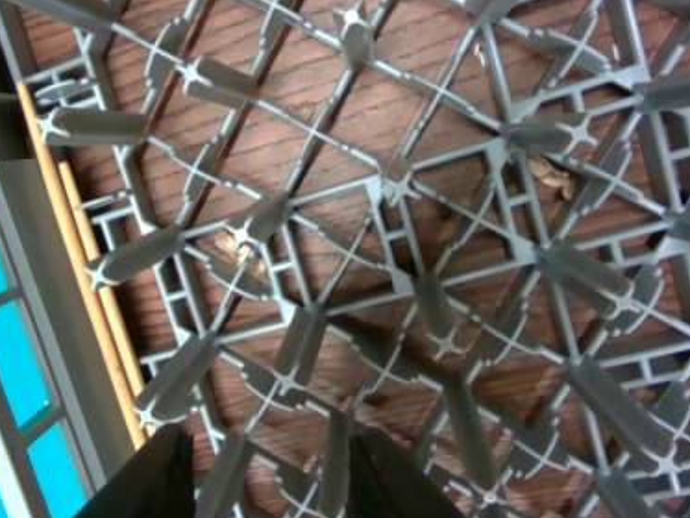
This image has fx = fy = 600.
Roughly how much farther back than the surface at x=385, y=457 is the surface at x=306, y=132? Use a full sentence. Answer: The distance from the camera to the surface at x=306, y=132 exceeds that to the surface at x=385, y=457 by 18.6 centimetres.
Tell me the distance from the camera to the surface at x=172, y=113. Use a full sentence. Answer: The distance from the camera to the surface at x=172, y=113 is 27.1 centimetres.
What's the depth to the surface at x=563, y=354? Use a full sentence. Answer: The surface at x=563, y=354 has a depth from the camera of 28.0 centimetres.
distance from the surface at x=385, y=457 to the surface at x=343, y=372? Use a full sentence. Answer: The segment joining the surface at x=385, y=457 and the surface at x=343, y=372 has a length of 20.9 centimetres.
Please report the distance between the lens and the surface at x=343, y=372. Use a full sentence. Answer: From the viewpoint of this photo, the surface at x=343, y=372 is 29.0 centimetres away.
